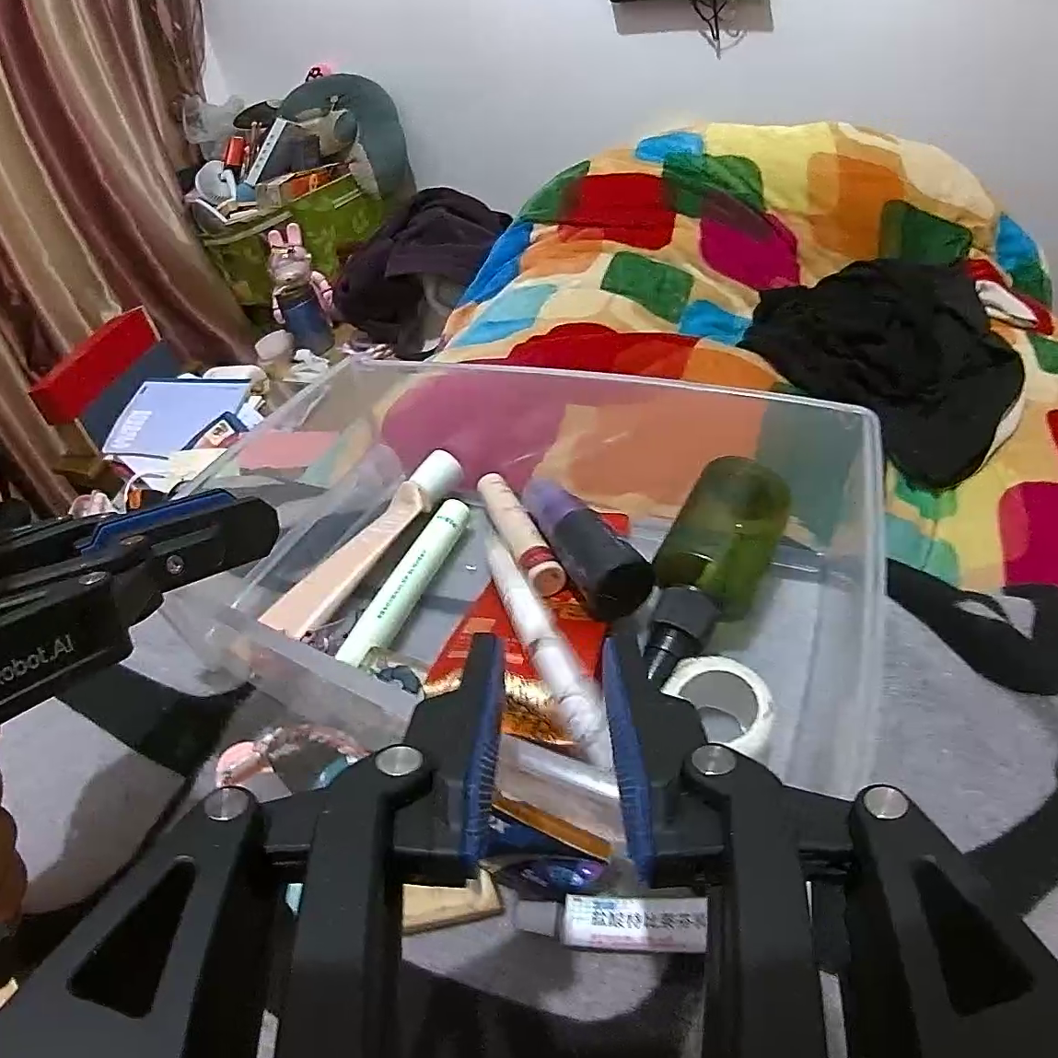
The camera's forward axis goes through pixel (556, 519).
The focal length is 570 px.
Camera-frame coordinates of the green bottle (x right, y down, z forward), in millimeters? (61, 12, 193)
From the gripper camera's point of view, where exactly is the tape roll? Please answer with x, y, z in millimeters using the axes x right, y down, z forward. (55, 54, 168)
